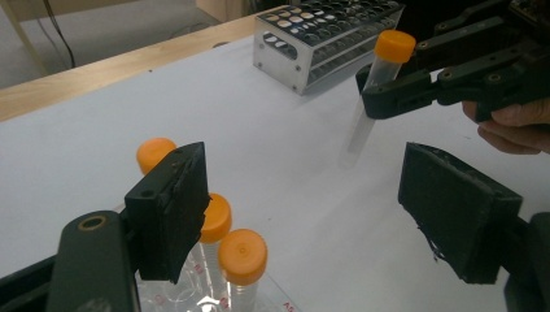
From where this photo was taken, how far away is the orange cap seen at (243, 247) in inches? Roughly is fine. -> I'd estimate 5 inches.
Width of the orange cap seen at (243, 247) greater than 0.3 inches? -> Yes.
